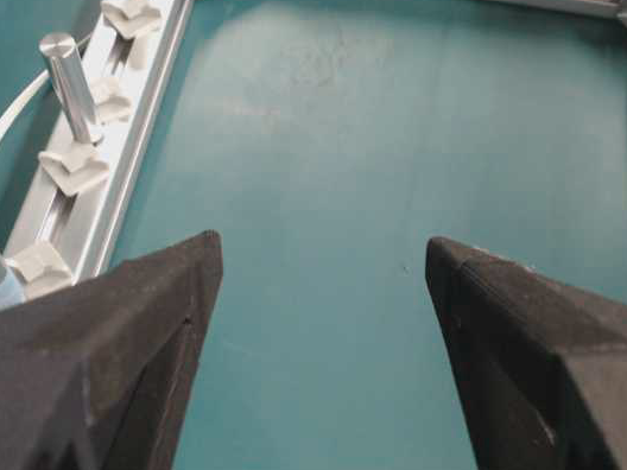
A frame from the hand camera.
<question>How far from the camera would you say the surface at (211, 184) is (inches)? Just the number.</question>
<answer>13.0</answer>
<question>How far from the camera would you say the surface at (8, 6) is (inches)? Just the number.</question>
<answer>14.6</answer>
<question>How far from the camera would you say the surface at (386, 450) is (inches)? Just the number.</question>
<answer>11.0</answer>
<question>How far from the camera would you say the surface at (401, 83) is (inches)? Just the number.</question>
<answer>14.3</answer>
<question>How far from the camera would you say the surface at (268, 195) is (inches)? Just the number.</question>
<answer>12.9</answer>
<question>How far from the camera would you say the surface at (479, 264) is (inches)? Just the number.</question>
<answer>5.4</answer>
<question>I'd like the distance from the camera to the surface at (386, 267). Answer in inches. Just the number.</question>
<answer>12.4</answer>
